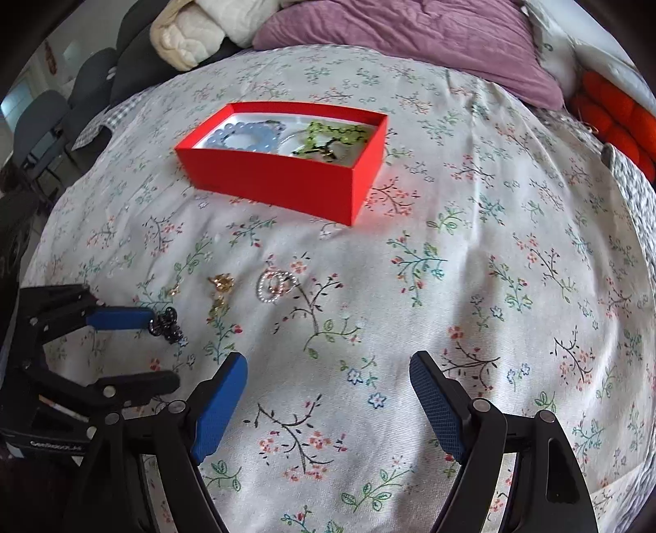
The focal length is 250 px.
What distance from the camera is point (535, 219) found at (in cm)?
18.6

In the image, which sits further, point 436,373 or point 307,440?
point 307,440

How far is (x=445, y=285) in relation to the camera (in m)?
0.163

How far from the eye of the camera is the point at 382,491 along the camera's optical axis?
106mm

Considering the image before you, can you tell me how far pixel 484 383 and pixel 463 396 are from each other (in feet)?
0.243

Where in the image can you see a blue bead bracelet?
(245, 137)

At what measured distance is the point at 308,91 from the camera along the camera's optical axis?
0.938 feet

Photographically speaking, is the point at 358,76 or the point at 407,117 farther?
the point at 358,76

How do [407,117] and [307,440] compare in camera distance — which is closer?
[307,440]

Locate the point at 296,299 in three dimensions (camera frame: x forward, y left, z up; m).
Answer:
(0.164, 0.021, -0.007)

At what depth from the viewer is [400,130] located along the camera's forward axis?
24.1cm

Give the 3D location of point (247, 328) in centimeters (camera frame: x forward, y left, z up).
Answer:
(15.6, 5.2, -2.5)

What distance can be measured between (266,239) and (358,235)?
0.226ft

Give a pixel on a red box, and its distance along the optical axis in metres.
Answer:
(279, 180), 0.175 metres

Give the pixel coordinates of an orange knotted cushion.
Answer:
[615, 110]

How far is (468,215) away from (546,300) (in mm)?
100

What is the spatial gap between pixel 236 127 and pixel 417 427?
29.3 centimetres

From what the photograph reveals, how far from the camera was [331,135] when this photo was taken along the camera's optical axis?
7.50 inches

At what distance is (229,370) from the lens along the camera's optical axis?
9.4 cm

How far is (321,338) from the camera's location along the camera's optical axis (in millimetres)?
149

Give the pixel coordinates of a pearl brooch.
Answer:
(275, 285)
